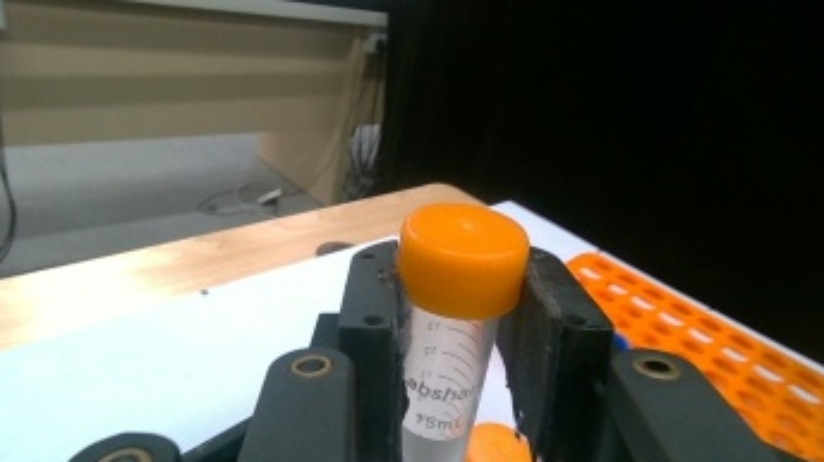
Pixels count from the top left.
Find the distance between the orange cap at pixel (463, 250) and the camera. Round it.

9 cm.

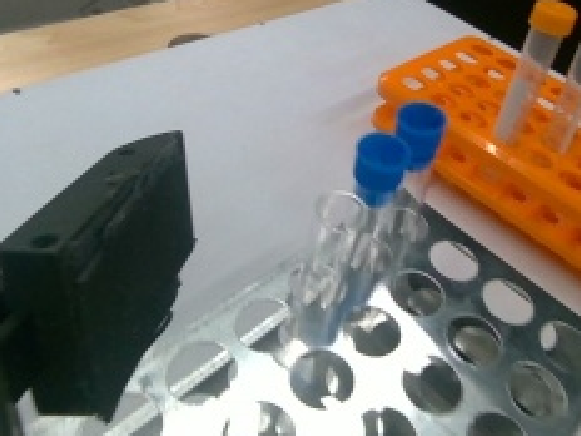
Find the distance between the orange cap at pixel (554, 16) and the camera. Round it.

27 cm.

